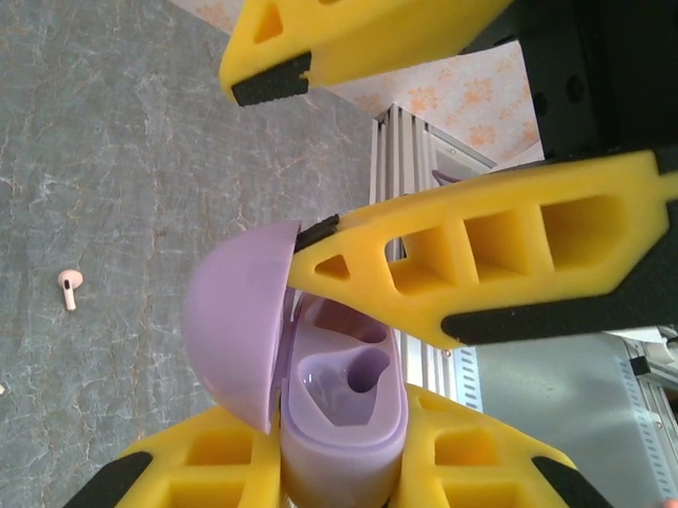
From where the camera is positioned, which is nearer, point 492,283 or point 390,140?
point 492,283

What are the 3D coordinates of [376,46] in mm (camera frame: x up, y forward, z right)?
(39, 76, 8)

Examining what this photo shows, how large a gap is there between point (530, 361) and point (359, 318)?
0.581m

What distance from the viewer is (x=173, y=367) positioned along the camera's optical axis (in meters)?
0.340

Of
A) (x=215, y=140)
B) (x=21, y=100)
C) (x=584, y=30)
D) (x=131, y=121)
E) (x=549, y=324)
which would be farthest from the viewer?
(x=215, y=140)

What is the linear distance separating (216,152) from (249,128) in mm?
68

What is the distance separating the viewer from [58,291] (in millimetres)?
324

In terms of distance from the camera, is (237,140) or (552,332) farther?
(237,140)

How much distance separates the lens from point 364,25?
65 millimetres

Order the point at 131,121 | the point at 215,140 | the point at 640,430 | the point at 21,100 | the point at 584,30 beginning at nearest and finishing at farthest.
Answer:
the point at 584,30, the point at 21,100, the point at 131,121, the point at 215,140, the point at 640,430

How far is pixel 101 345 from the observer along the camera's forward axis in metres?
0.321

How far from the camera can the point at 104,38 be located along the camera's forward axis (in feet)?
1.546

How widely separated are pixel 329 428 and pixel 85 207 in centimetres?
38.3

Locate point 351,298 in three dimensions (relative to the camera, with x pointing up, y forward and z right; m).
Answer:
(-0.008, 0.074, 0.003)

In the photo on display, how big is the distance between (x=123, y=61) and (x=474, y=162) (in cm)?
59.1

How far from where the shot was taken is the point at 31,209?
0.343 metres

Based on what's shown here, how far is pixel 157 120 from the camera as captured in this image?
454 mm

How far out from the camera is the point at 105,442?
11.52 inches

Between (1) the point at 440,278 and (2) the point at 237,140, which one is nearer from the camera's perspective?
(1) the point at 440,278

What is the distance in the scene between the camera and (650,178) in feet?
0.186

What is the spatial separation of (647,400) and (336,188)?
2.076ft

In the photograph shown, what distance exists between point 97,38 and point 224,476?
1.819 feet

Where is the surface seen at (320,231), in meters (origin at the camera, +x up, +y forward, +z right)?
(0.004, 0.074, -0.002)
